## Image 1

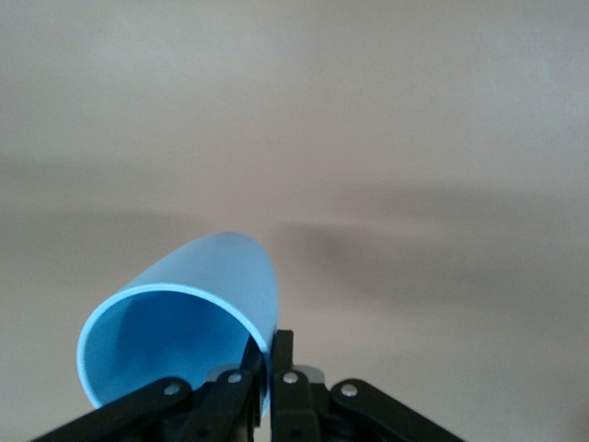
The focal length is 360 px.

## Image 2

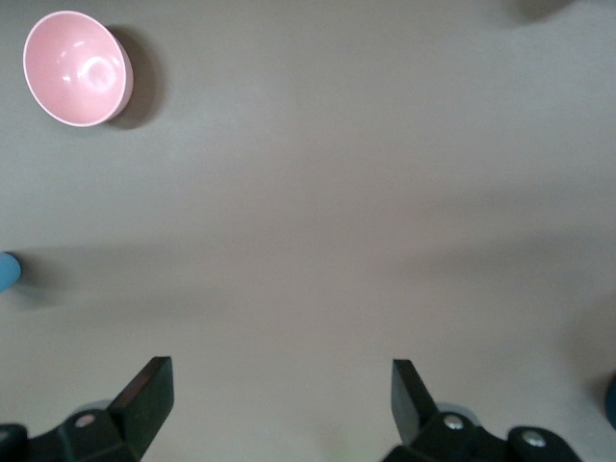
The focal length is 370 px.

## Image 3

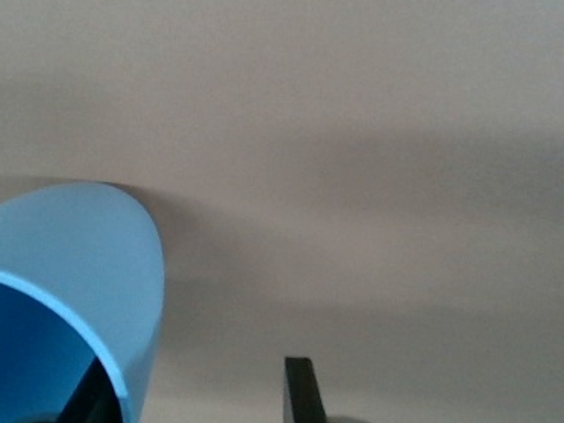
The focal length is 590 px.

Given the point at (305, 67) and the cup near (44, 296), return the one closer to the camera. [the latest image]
Looks like the cup near (44, 296).

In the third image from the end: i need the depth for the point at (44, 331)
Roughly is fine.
Roughly 420 mm.

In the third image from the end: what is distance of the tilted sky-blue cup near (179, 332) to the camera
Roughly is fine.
Its depth is about 211 mm.

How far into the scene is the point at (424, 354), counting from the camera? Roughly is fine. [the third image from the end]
Roughly 401 mm.

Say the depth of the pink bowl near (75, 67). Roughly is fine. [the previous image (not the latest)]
507 mm, roughly.

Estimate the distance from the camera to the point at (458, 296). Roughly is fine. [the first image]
The point at (458, 296) sits about 378 mm away.

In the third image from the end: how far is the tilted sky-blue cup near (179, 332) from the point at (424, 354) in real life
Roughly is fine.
~299 mm

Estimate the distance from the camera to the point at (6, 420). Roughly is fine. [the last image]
It's roughly 180 mm from the lens.

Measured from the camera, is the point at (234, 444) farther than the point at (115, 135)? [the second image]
Yep

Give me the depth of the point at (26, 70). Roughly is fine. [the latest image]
Around 209 mm.

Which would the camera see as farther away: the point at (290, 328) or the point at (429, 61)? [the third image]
The point at (290, 328) sits farther back.

